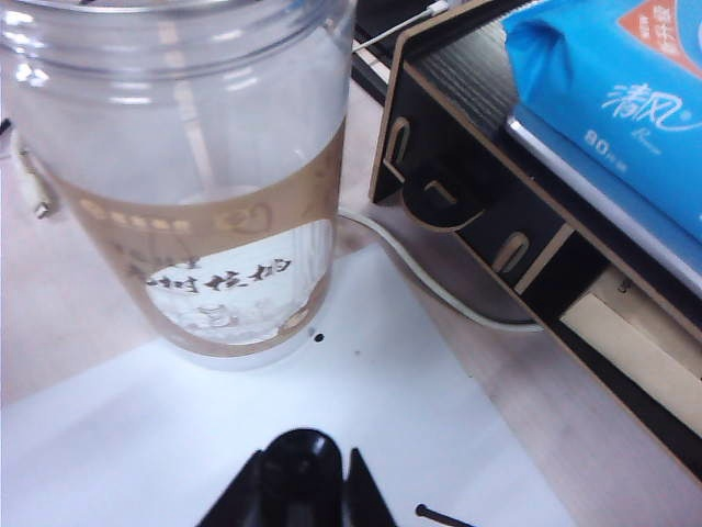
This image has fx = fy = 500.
> Give me the depth of the point at 224,94. (Unit: cm)
It's about 11.0 centimetres away.
> Give me the depth of the point at 49,415. (Unit: cm)
It's about 24.1 centimetres away.
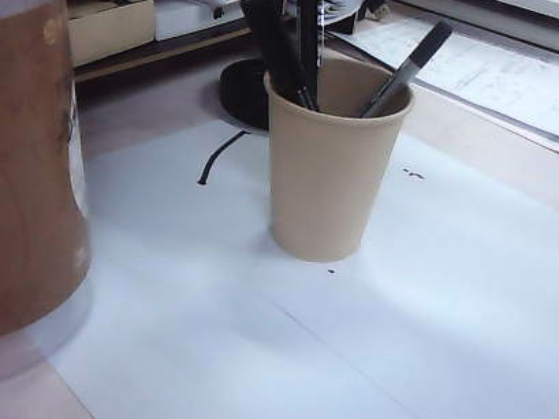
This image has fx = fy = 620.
> Give me the depth of the point at 90,208. (Unit: cm)
It's about 36.0 centimetres away.
> Give me the depth of the point at 472,385. (Unit: cm)
It's about 27.7 centimetres away.
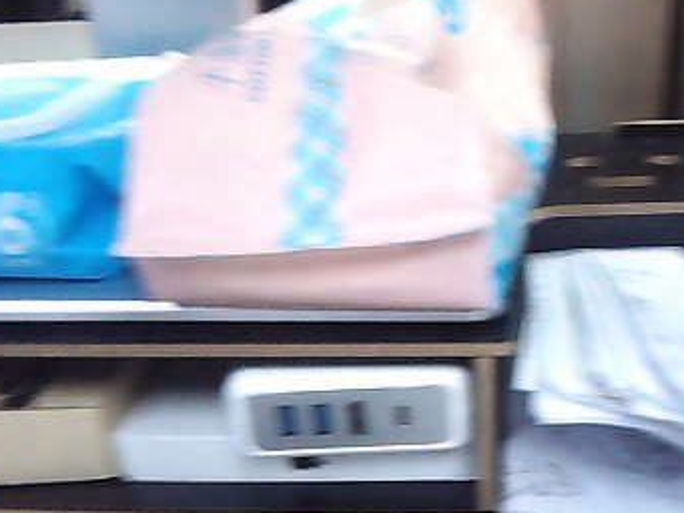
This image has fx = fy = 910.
> Give me the depth of the point at 400,255. (Unit: cm)
It's about 25.9 centimetres away.
> Give me the depth of the point at 339,219. (Unit: cm)
It's about 25.8 centimetres away.
